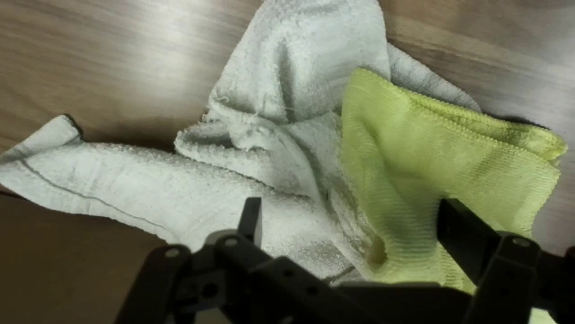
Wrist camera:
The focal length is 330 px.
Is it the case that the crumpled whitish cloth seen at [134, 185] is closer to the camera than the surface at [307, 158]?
No.
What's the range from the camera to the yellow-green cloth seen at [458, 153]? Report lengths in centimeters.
Approx. 18.6cm.
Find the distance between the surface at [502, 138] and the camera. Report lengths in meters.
Approx. 0.194m.
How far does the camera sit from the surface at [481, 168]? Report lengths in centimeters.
Approx. 19.2cm.
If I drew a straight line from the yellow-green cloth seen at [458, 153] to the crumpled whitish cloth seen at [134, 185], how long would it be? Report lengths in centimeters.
Approx. 19.3cm.
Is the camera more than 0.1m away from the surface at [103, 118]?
Yes.
